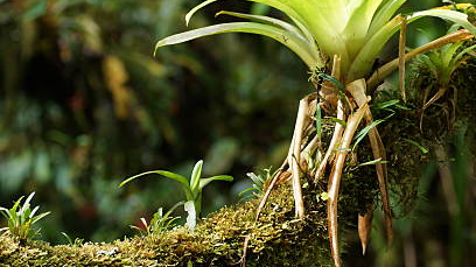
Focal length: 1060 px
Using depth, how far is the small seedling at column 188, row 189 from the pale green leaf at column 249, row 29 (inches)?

7.3

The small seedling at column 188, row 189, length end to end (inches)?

4.4

